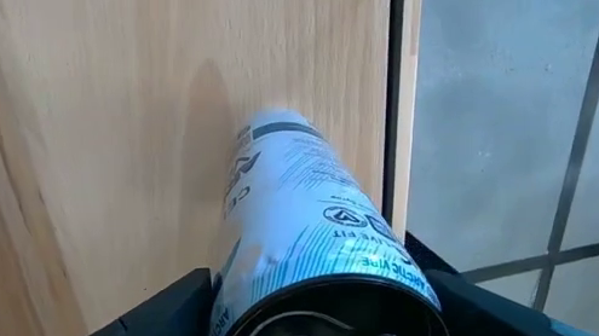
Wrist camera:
What is the fingertip distance to the upright can at (306, 230)? Answer in a sentence.
The upright can at (306, 230) is located 1.0 inches from the end effector's fingertips.
